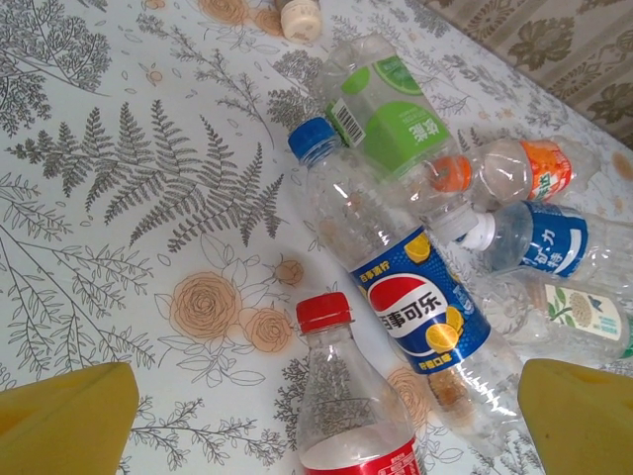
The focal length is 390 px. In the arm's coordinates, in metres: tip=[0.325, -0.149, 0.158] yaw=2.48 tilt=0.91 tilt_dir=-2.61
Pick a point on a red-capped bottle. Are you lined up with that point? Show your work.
Red-capped bottle: at (354, 427)
Going straight down, the gripper lands at: (215, 386)
Error right in the image: about 0.057 m
Error up in the image: about -0.019 m
Image right, in the arm's axes = (cos(yaw), sin(yaw)) = (cos(2.48), sin(2.48)) = (-0.789, 0.614)
Image up, in the arm's axes = (-sin(yaw), cos(yaw)) = (-0.614, -0.789)
Move = error right * image right + error up * image up = 0.057 * (-0.789, 0.614) + (-0.019) * (-0.614, -0.789) = (-0.033, 0.050) m
New position = tip + move = (0.325, -0.149) + (-0.033, 0.050) = (0.292, -0.099) m
Length of the move = sqrt((-0.033)^2 + 0.050^2) = 0.060 m
Lined up (within 0.02 m)? 0.060 >= 0.02, so no
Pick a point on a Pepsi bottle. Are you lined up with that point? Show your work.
Pepsi bottle: at (467, 365)
Going straight down, the gripper lands at: (215, 386)
Error right in the image: about 0.130 m
Error up in the image: about 0.010 m
Image right, in the arm's axes = (cos(yaw), sin(yaw)) = (cos(2.48), sin(2.48)) = (-0.789, 0.614)
Image up, in the arm's axes = (-sin(yaw), cos(yaw)) = (-0.614, -0.789)
Move = error right * image right + error up * image up = 0.130 * (-0.789, 0.614) + 0.010 * (-0.614, -0.789) = (-0.109, 0.072) m
New position = tip + move = (0.325, -0.149) + (-0.109, 0.072) = (0.216, -0.077) m
Length of the move = sqrt((-0.109)^2 + 0.072^2) = 0.131 m
Lined up (within 0.02 m)? 0.131 >= 0.02, so no
